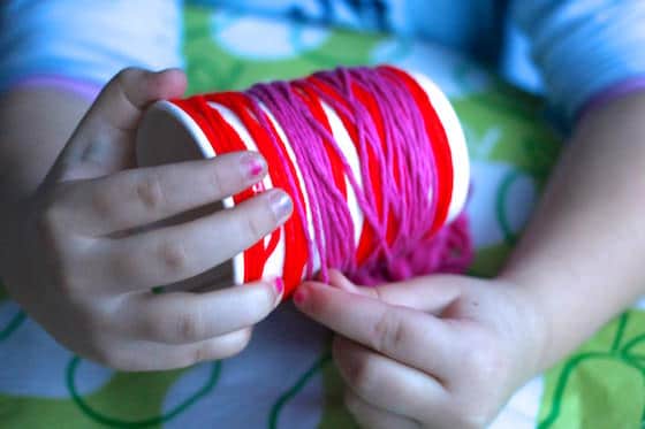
Seen from the camera, the surface at 124,315 lies at a depth of 10.4 inches.
Between the yarn wrapped around cup @ 335,171 and the surface at 39,145, the distance is 3.8 inches.
Measured from the camera, the yarn wrapped around cup is 11.0 inches away.
The z-distance from the camera to the surface at 176,359 is 11.0 inches.
The distance separating the surface at 496,328 and the surface at 124,315 is roughly 3.9 inches.
